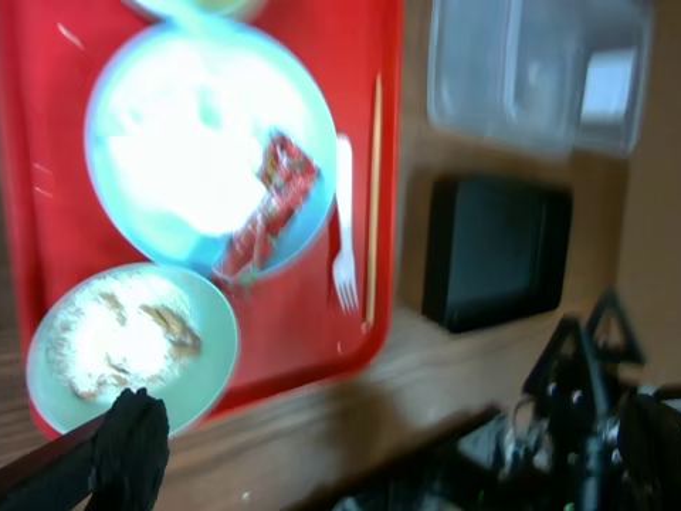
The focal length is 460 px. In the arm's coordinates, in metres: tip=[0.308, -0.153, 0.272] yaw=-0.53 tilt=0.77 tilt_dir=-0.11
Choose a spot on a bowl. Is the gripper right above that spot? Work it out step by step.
Bowl: pixel (189, 395)
Where the gripper would land: (107, 250)
Offset right in the image ≈ 0.040 m
Offset up in the image ≈ -0.110 m
Image right, in the arm's axes = (cos(yaw), sin(yaw)) = (cos(-0.53), sin(-0.53)) = (0.863, -0.506)
Image up, in the arm's axes = (-sin(yaw), cos(yaw)) = (0.506, 0.863)
Move = offset right × image right + offset up × image up = 0.040 × (0.863, -0.506) + (-0.110) × (0.506, 0.863) = (-0.021, -0.115) m
Goal = tip + move = (0.308, -0.153) + (-0.021, -0.115) = (0.287, -0.268) m
Distance to move = √((-0.021)² + (-0.115)²) = 0.117 m
Lined up (within 0.02 m)? 0.117 ≥ 0.02, so no
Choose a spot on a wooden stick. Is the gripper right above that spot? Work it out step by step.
Wooden stick: pixel (379, 84)
Where the gripper would land: (107, 250)
Offset right in the image ≈ 0.237 m
Offset up in the image ≈ 0.138 m
Image right, in the arm's axes = (cos(yaw), sin(yaw)) = (cos(-0.53), sin(-0.53)) = (0.863, -0.506)
Image up, in the arm's axes = (-sin(yaw), cos(yaw)) = (0.506, 0.863)
Move = offset right × image right + offset up × image up = 0.237 × (0.863, -0.506) + 0.138 × (0.506, 0.863) = (0.274, -0.001) m
Goal = tip + move = (0.308, -0.153) + (0.274, -0.001) = (0.582, -0.154) m
Distance to move = √(0.274² + (-0.001)²) = 0.274 m
Lined up (within 0.02 m)? 0.274 ≥ 0.02, so no
